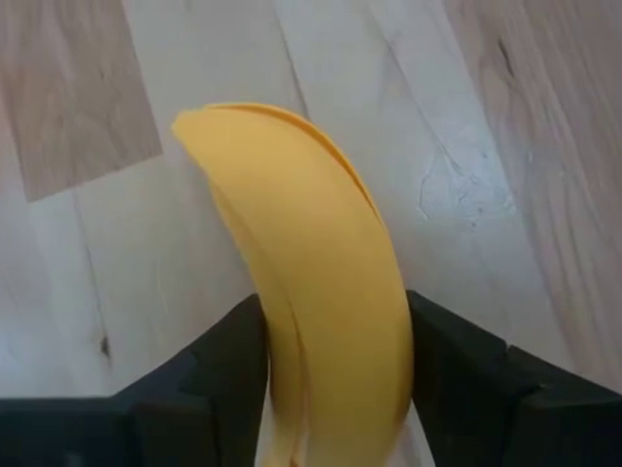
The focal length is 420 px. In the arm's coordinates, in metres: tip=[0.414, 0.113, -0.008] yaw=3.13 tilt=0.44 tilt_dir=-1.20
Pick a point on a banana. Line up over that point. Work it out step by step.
Banana: pixel (311, 273)
Spot straight below the gripper: (333, 307)
Error right in the image ~ -0.003 m
Error up in the image ~ 0.010 m
Image right, in the arm's axes = (cos(yaw), sin(yaw)) = (cos(3.13), sin(3.13)) = (-1.000, 0.012)
Image up, in the arm's axes = (-sin(yaw), cos(yaw)) = (-0.012, -1.000)
Move = error right * image right + error up * image up = -0.003 * (-1.000, 0.012) + 0.010 * (-0.012, -1.000) = (0.003, -0.010) m
New position = tip + move = (0.414, 0.113) + (0.003, -0.010) = (0.417, 0.103) m
Distance to move = sqrt(0.003**2 + (-0.010)**2) = 0.010 m
Lined up already (within 0.02 m)? 0.010 < 0.02, so yes
